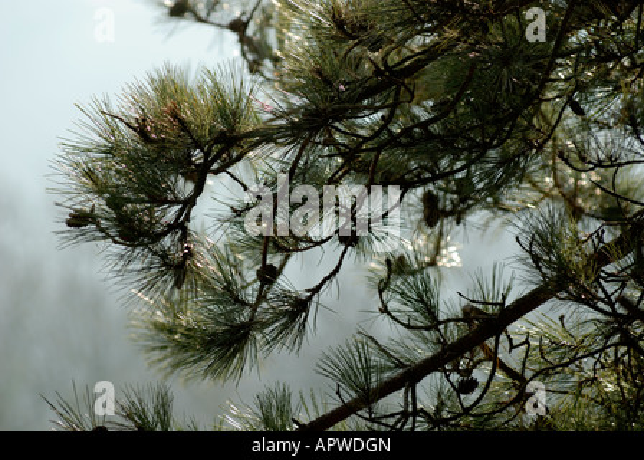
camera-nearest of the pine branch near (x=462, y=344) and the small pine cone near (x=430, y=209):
the pine branch
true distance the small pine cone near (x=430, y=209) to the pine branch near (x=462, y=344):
0.45 meters
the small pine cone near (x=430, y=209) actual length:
0.06 meters
